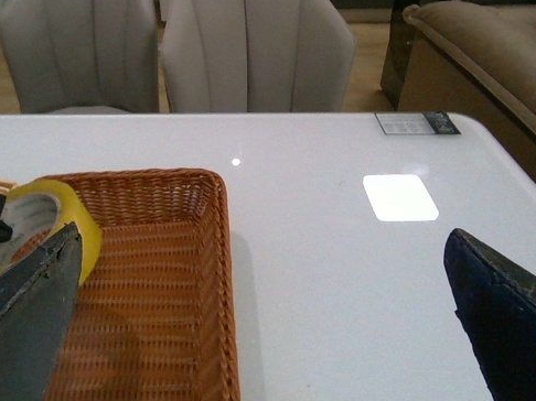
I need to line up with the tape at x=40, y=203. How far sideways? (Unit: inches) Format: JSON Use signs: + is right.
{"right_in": -7.8}
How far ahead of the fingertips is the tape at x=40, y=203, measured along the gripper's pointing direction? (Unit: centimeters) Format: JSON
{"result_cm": 27.3}
